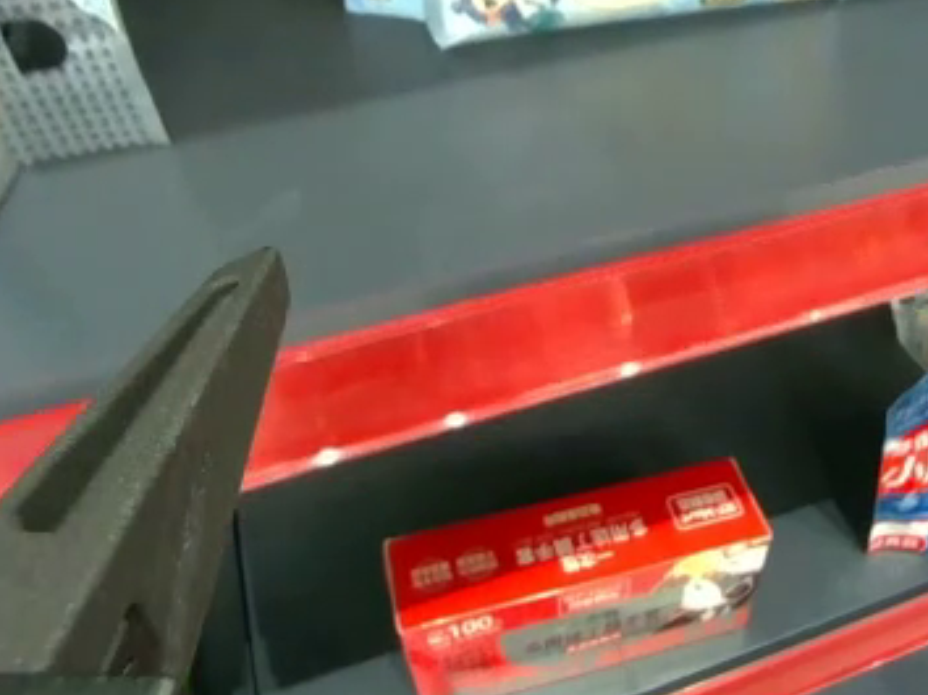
Looking at this picture, how long is the red box, in inches? Number only.
9.4
Camera-to-red box range, in inches? Number only.
20.4
